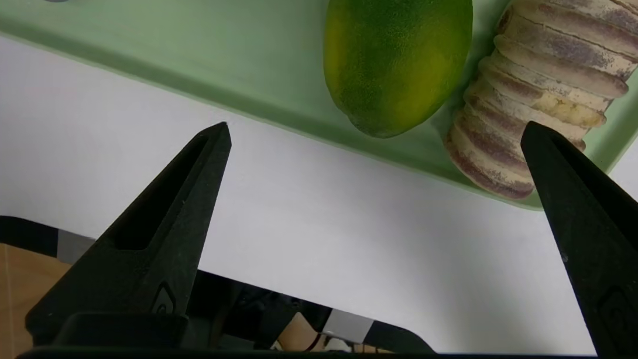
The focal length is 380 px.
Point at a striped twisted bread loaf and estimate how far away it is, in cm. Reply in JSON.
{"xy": [592, 17], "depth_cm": 15.6}
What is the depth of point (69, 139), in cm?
24.4
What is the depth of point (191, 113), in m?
0.231
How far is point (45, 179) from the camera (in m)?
0.259
